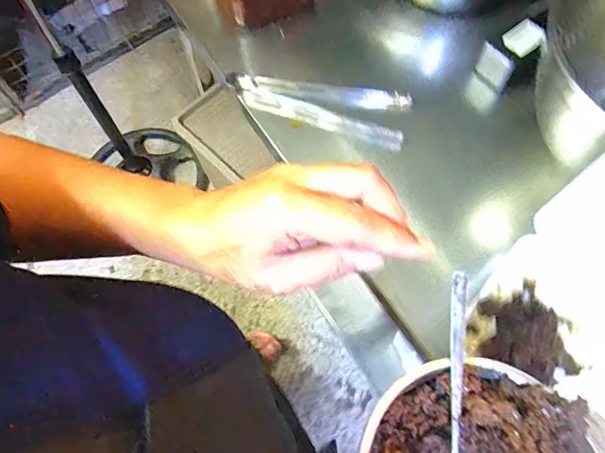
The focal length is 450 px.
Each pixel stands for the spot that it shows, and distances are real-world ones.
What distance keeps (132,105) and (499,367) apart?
4.939 feet

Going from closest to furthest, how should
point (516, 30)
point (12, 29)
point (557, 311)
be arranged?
point (557, 311) < point (516, 30) < point (12, 29)

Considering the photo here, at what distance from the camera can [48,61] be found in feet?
4.84

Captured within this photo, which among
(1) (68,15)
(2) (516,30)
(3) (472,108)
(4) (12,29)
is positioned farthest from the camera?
(1) (68,15)

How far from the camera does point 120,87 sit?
1.55m

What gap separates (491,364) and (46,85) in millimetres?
1718

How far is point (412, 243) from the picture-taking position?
0.803ft

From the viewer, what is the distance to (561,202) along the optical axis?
0.47 meters

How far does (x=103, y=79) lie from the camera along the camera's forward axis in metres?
1.55

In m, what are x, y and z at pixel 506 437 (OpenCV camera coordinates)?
(0.142, 0.147, 0.316)

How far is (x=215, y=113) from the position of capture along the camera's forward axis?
1.00 metres

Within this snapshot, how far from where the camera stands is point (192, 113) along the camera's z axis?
99.3 centimetres

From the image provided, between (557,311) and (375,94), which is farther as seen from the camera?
(375,94)

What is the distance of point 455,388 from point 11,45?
1.61 m

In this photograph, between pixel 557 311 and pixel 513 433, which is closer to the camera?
pixel 513 433

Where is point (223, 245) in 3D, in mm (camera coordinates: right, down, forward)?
(-44, 11, 252)

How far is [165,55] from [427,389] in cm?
155.8

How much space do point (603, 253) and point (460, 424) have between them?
0.26 meters

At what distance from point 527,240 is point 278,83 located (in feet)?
1.22

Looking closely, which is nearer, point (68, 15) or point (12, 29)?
point (12, 29)

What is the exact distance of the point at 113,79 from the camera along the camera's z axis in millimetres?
1553

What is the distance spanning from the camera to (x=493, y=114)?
65.0cm

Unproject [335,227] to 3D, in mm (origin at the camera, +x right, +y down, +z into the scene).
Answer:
(18, 1, 237)
